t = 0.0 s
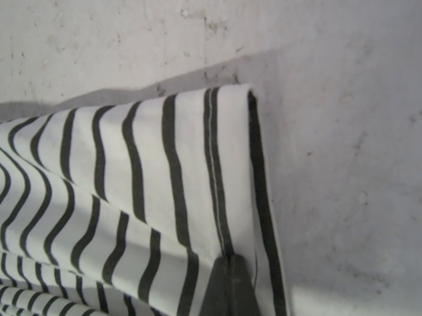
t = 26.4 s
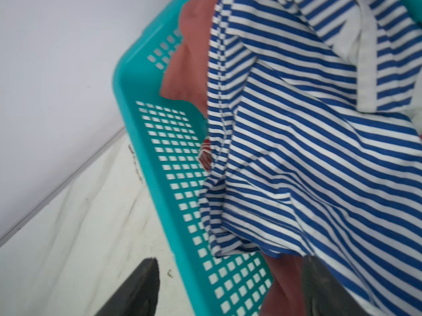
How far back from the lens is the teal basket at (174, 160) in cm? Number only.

24.7

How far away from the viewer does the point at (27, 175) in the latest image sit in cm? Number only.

42.4

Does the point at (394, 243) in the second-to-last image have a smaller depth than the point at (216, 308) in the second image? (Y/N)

Y

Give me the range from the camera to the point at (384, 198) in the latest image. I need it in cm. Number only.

15.9

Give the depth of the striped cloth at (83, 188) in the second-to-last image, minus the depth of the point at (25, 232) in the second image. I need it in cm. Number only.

-37.0

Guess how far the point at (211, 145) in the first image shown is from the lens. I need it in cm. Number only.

8.6

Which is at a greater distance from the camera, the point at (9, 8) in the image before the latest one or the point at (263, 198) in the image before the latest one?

point at (9, 8) in the image before the latest one

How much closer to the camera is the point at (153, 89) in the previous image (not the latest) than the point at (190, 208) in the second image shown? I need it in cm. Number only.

12.2

